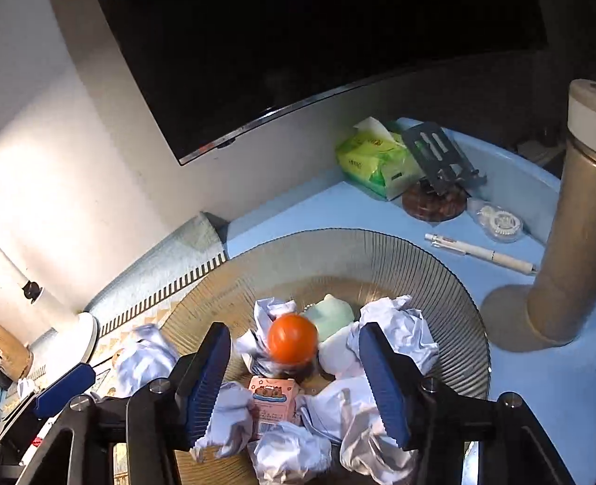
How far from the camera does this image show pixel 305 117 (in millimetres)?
452

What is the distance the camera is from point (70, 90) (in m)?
0.287

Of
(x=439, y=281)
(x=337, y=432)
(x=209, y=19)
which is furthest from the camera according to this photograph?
(x=209, y=19)

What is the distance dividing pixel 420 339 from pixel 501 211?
229 mm

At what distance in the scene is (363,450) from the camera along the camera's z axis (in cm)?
13.6

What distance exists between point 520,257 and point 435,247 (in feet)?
0.354

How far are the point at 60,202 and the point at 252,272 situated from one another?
0.373 metres

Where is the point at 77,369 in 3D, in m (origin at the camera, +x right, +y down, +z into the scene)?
(-0.157, 0.089, 0.146)

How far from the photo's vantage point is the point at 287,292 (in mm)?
297

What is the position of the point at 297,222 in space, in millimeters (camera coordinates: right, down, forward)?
(0, -30, 437)

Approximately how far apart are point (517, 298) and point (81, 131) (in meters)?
0.605

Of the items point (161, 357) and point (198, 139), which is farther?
point (198, 139)

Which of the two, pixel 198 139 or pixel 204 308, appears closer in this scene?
pixel 204 308

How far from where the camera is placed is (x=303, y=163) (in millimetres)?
496

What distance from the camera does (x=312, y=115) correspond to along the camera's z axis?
45.3cm

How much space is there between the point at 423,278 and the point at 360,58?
0.989 ft

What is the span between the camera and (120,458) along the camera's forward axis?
0.215m

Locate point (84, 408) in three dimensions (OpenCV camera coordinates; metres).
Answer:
(-0.064, 0.049, 0.058)

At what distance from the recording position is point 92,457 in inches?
1.79

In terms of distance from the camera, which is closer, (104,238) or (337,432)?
(337,432)

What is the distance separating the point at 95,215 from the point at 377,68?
501 mm

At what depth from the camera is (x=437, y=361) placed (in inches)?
7.04

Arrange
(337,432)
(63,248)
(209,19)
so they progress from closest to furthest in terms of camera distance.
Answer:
1. (337,432)
2. (209,19)
3. (63,248)
